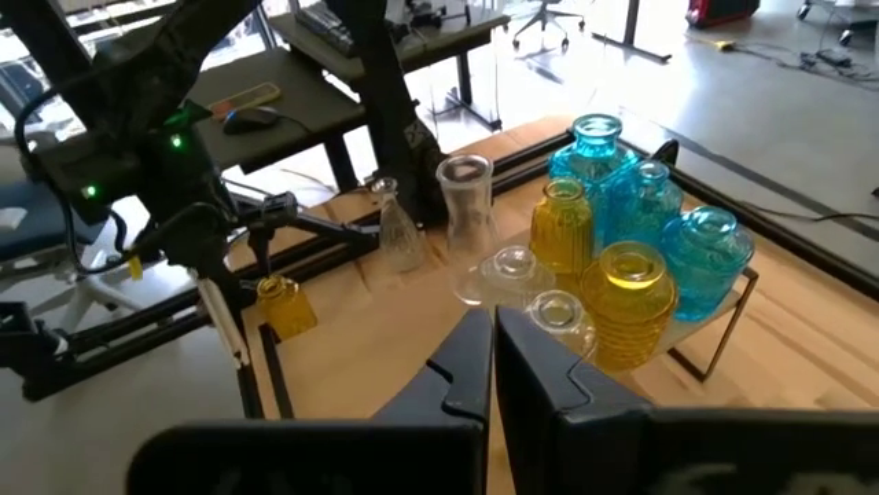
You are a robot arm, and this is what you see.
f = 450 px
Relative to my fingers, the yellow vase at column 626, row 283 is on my right.
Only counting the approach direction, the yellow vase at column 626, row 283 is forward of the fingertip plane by 7.6 inches.
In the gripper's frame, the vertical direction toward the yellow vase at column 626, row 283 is down.
